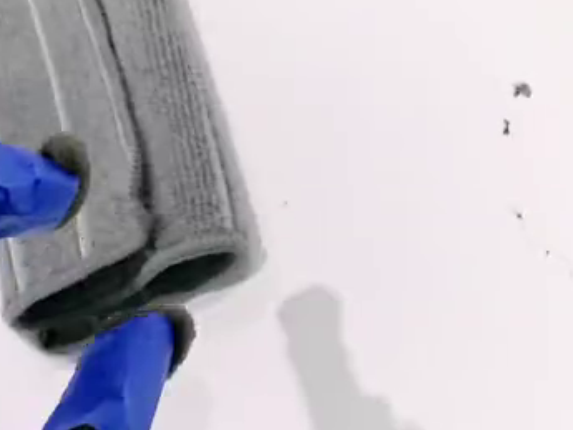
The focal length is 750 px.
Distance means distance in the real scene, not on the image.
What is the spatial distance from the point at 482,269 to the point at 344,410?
0.168 ft

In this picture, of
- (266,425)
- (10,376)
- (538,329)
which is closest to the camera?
(538,329)

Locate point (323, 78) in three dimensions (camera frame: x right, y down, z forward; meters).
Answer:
(0.010, -0.037, 0.205)

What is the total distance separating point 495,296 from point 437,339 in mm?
17

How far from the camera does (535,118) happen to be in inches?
6.79

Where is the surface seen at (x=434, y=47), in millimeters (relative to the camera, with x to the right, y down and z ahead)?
(35, -41, 187)

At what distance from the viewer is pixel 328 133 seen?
20.3 centimetres

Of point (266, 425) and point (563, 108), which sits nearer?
point (563, 108)

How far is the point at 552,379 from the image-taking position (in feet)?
0.54

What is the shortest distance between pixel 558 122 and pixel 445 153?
0.03m

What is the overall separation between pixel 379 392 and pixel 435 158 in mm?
59

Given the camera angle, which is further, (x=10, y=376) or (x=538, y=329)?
(x=10, y=376)

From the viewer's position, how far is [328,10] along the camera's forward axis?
0.20m

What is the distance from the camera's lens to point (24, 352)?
0.28 meters

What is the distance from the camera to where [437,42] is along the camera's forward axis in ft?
0.61

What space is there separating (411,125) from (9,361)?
18.4 centimetres

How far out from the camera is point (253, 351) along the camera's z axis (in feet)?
0.70

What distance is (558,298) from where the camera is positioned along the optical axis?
0.17 meters

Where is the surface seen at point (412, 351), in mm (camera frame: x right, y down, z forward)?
(30, 33, 184)

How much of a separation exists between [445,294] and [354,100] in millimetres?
56

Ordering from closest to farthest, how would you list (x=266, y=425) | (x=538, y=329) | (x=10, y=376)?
(x=538, y=329), (x=266, y=425), (x=10, y=376)

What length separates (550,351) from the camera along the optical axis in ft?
0.55

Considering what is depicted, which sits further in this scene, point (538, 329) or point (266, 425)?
point (266, 425)
